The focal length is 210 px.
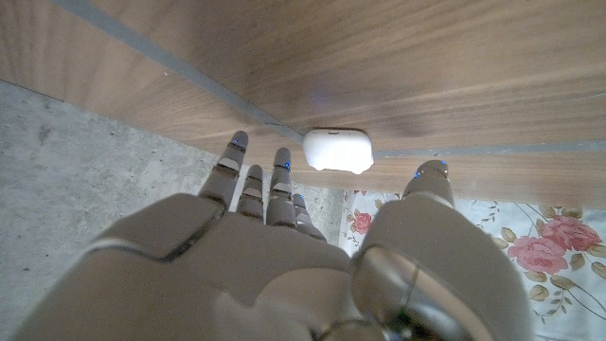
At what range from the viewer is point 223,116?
0.629ft

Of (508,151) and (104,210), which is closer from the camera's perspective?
(508,151)

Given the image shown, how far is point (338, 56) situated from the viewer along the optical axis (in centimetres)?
9.6

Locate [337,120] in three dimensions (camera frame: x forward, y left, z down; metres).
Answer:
(0.161, -0.024, -0.040)

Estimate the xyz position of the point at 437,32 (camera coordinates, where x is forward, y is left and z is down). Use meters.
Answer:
(0.077, -0.048, -0.049)

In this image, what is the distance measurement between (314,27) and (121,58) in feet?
0.41

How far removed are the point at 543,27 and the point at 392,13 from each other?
0.161ft

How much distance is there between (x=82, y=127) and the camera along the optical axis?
0.25 meters

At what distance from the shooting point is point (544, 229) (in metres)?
0.33

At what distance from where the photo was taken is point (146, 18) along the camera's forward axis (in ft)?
0.31

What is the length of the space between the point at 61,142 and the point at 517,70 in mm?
396

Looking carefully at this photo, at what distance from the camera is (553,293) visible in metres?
0.31

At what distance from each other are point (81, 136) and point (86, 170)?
0.04 metres

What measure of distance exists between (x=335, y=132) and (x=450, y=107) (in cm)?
7.7

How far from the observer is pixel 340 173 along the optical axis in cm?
34.8

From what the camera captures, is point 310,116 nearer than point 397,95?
No

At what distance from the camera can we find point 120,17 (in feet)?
0.32

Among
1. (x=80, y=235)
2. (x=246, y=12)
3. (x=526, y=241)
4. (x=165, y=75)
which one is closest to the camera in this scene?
(x=246, y=12)

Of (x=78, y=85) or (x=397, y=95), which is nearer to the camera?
(x=397, y=95)

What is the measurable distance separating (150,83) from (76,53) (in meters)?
0.04

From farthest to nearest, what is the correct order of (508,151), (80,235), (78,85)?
1. (80,235)
2. (78,85)
3. (508,151)

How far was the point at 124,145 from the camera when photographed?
282mm

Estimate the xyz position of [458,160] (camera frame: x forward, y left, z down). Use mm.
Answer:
(199, -144, -15)
